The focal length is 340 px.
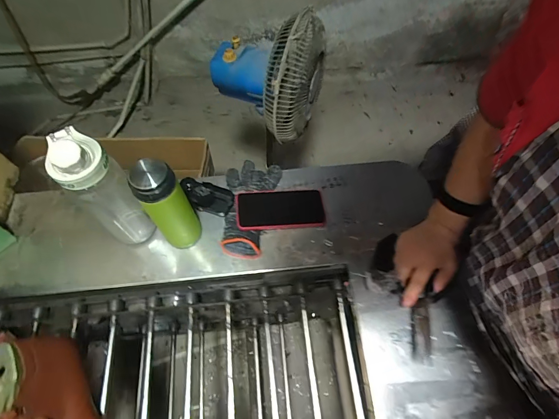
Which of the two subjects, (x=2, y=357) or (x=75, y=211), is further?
(x=75, y=211)

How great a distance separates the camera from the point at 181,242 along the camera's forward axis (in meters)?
0.60

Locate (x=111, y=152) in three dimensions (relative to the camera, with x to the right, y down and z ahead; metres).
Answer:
(-0.420, -0.143, 0.845)

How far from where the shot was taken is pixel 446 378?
500 millimetres

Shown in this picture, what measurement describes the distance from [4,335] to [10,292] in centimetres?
12.3

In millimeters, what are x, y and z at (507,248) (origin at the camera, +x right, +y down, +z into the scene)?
(228, 39, 339)

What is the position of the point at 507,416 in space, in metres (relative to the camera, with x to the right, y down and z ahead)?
(0.320, 0.291, 0.476)

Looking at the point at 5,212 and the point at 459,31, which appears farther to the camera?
the point at 459,31

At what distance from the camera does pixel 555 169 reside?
26.2 cm

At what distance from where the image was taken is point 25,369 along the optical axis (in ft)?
1.49

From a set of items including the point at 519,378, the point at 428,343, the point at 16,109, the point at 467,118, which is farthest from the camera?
the point at 16,109

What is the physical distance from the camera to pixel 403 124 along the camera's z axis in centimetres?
166.8

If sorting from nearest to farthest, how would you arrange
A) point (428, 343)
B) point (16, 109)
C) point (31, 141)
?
point (428, 343), point (31, 141), point (16, 109)

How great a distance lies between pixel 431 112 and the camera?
1700 millimetres

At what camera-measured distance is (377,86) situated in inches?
70.29

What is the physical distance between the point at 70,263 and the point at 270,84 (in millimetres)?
480

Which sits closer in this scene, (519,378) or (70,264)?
(519,378)

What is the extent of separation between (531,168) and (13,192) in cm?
79.5

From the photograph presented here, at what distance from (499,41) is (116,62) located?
1689 mm

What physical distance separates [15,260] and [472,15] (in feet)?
6.19

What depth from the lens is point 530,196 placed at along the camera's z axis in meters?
0.29

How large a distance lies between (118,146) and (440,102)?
1560 mm

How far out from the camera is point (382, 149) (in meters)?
1.66
